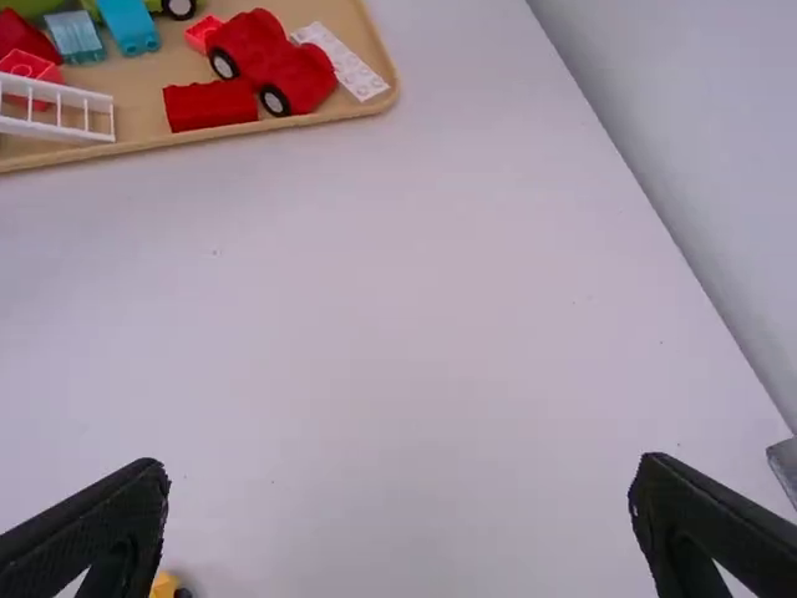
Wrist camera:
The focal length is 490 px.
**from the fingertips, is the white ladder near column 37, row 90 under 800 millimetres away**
Yep.

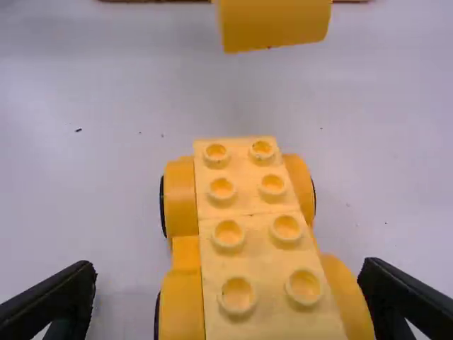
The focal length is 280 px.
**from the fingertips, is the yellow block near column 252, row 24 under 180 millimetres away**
Yep.

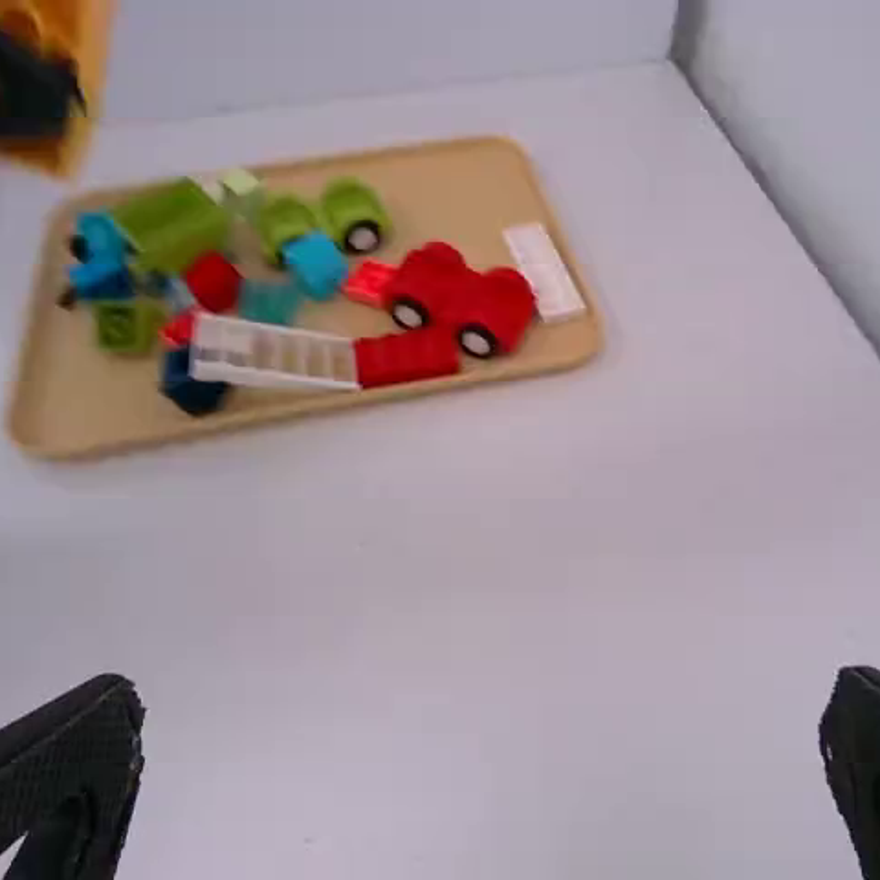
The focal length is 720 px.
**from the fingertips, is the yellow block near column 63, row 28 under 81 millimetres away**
Nope.

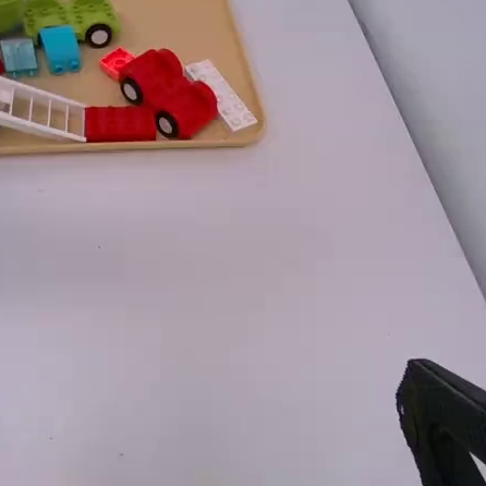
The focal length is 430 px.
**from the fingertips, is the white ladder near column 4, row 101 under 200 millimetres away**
Nope.

